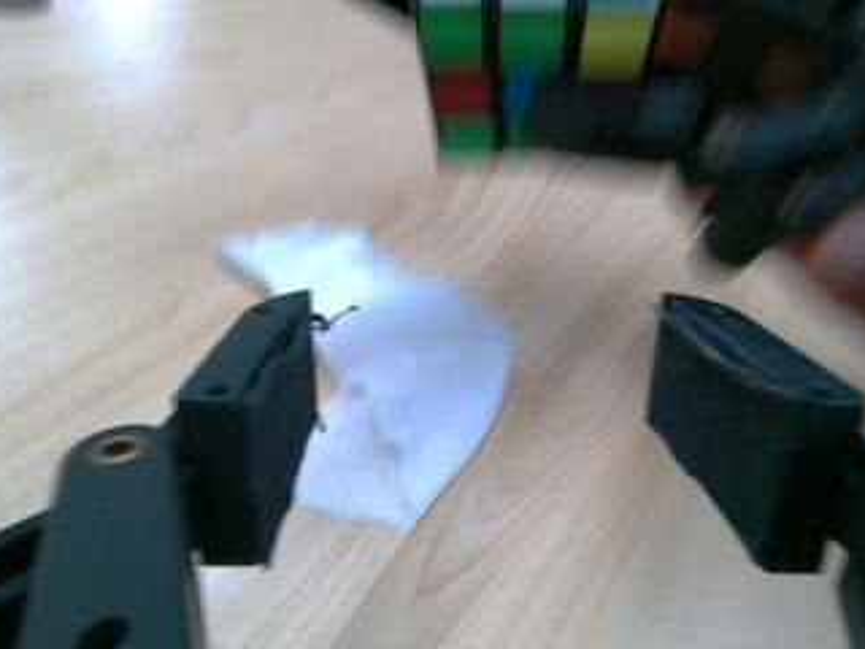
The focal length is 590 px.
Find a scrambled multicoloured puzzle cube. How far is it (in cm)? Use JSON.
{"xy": [496, 44], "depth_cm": 14.3}
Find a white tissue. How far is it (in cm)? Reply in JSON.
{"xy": [417, 352], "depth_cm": 23.1}
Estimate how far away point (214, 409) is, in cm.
7.0
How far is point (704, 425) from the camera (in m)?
0.086
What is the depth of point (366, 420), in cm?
20.2
